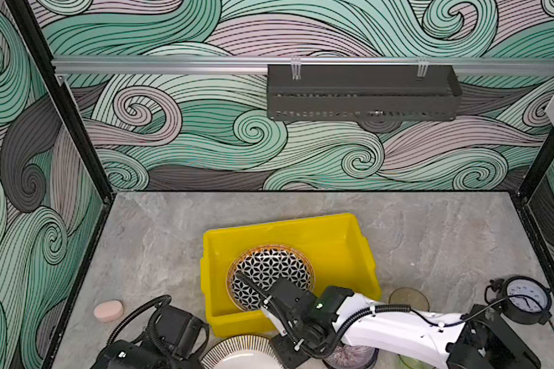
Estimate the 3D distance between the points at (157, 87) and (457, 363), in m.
0.89
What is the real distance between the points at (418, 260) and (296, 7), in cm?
63.7
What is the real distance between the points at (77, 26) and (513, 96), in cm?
99.1
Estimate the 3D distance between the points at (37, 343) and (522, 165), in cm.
127.8
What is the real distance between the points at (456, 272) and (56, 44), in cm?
104.3
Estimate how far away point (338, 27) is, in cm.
91.8
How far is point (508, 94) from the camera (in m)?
1.04
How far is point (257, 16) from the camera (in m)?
0.91
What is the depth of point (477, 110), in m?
1.08
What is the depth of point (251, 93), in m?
1.04
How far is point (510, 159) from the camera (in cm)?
119.3
